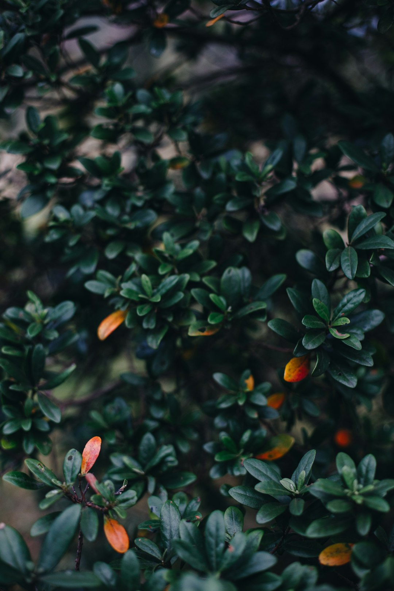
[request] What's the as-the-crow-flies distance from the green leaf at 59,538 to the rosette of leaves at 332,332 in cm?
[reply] ~23.8 centimeters
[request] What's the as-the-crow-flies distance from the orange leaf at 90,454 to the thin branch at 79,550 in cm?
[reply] ~6.5 centimeters
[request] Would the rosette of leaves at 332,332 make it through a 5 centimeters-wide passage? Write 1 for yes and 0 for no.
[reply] 0
